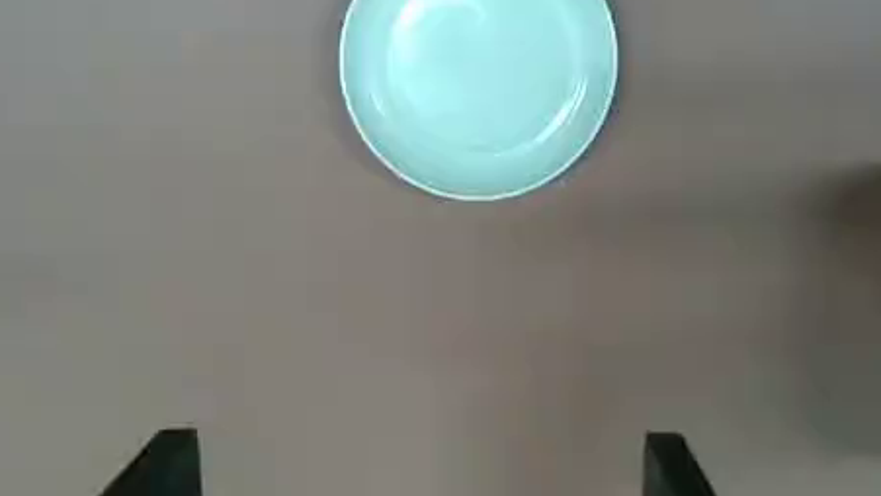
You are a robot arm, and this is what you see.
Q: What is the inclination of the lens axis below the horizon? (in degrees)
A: 73°
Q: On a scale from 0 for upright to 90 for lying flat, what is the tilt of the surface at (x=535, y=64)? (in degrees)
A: 88°
